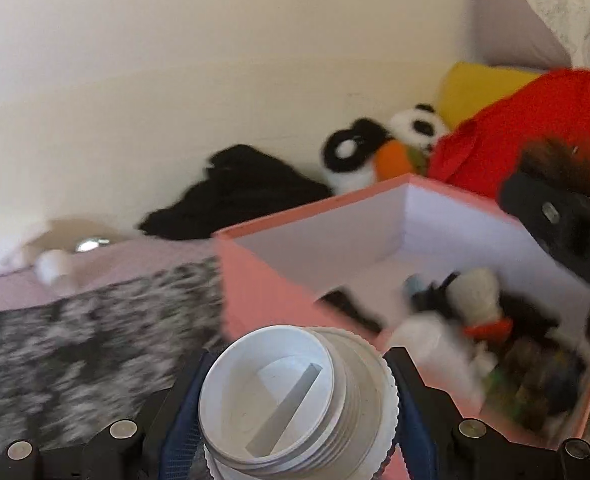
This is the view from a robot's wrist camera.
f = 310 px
Out of pixel <26, 200> and pixel <478, 317>, closest to the camera is pixel <478, 317>.
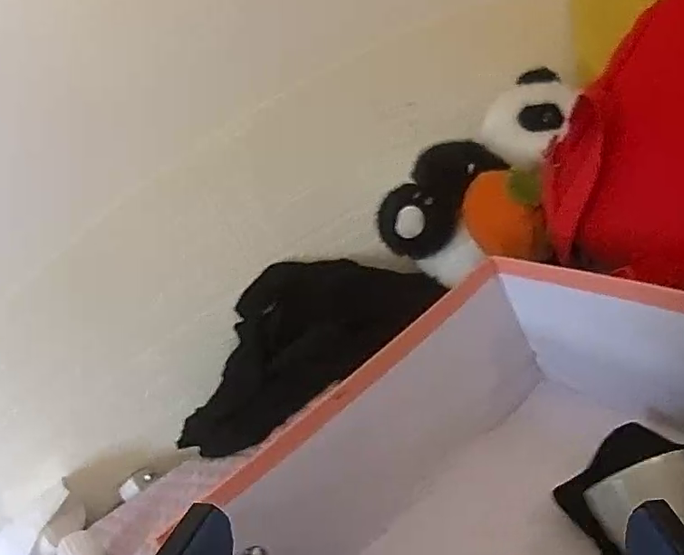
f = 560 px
Out of pixel <74, 345> and pixel <536, 169>, closest to the camera is pixel <536, 169>.
